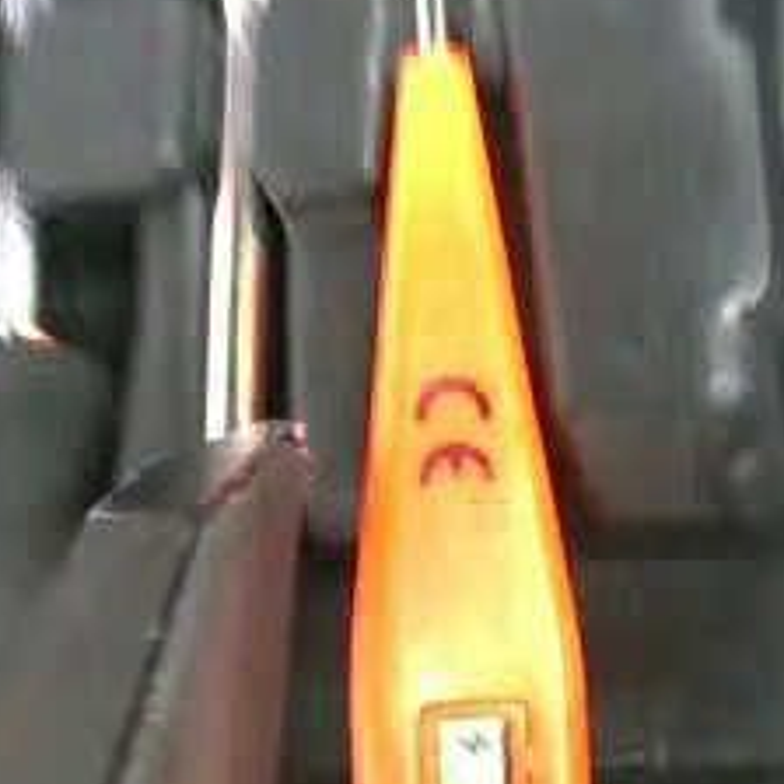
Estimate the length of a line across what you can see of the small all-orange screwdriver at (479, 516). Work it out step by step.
True size: about 1.5 cm
Edge pixels: (360, 521), (553, 514)
Apparent size = sqrt((553 - 360)^2 + (521 - 514)^2) = 193 px
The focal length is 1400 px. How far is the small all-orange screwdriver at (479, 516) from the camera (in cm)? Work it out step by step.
Distance from the camera = focal length * true size / apparent size = 1400 * 1.5 / 193 = 10.9 cm
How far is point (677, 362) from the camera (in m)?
0.110
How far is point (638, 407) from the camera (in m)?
0.110
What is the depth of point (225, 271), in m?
0.118
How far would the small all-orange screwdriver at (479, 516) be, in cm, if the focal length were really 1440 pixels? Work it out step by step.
Distance from the camera = focal length * true size / apparent size = 1440 * 1.5 / 193 = 11.2 cm
